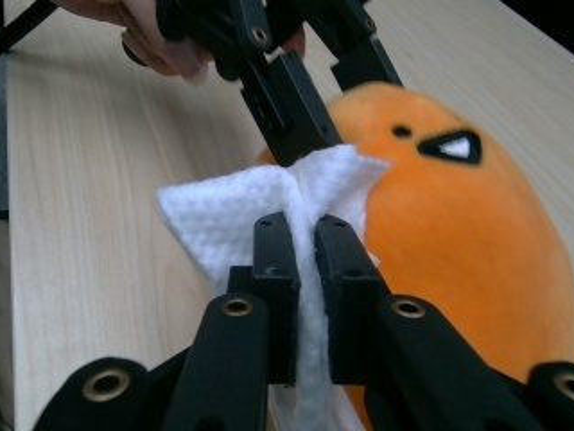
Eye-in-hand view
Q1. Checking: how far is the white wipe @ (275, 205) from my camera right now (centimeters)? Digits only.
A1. 10.4

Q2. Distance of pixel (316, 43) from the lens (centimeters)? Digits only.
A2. 36.1

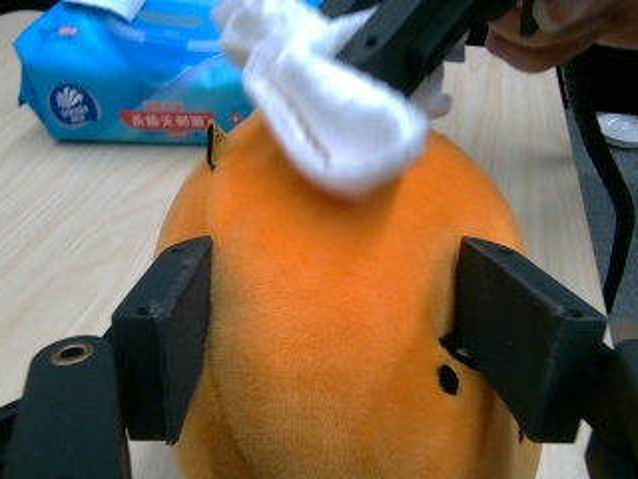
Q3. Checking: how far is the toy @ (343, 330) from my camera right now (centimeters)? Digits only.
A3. 8.6

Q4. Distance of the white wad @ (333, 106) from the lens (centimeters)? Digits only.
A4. 8.0

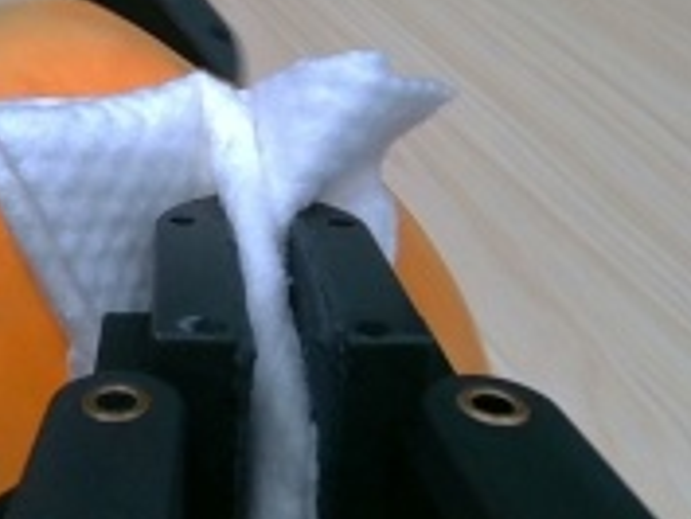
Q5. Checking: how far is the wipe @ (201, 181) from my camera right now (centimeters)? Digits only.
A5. 11.1

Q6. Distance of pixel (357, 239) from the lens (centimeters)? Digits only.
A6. 9.6

